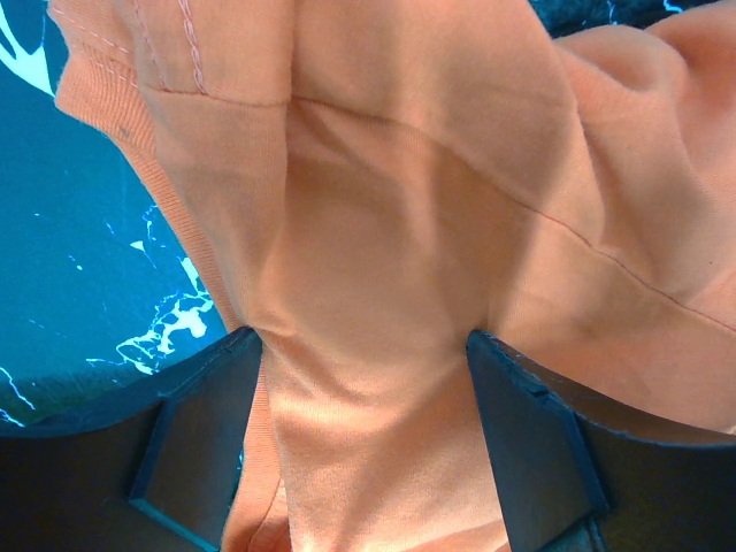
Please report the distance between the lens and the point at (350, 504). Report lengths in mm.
Approximately 157 millimeters.
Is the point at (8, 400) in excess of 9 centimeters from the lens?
yes
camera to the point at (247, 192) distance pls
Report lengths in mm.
Around 110 millimeters.
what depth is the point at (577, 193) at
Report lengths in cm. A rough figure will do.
Estimated at 11 centimeters.
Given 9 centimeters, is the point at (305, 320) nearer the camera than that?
no
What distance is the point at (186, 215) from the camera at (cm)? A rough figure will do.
The camera is 12 centimeters from the point at (186, 215).
